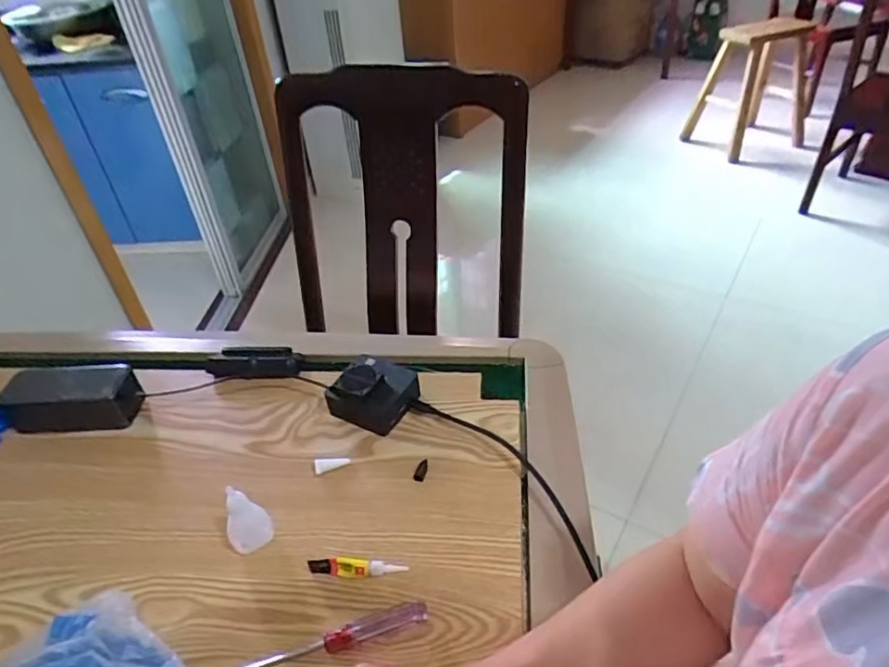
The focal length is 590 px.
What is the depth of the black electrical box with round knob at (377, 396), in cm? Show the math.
Opposite edges: (336, 379), (409, 409)
Real span: about 8.3 cm
Apparent span = sqrt((409 - 336)^2 + (409 - 379)^2) = 79 px
Distance = focal length * real span / apparent span = 590 * 8.3 / 79 = 62.0 cm
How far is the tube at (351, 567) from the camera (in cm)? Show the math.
Opposite edges: (308, 567), (408, 568)
Real span: about 8.3 cm
Apparent span = sqrt((408 - 308)^2 + (568 - 567)^2) = 100 px
Distance = focal length * real span / apparent span = 590 * 8.3 / 100 = 49.0 cm
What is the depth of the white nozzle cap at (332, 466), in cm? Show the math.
Opposite edges: (313, 464), (351, 462)
Real span: about 3.7 cm
Apparent span = sqrt((351 - 313)^2 + (464 - 462)^2) = 38 px
Distance = focal length * real span / apparent span = 590 * 3.7 / 38 = 57.4 cm
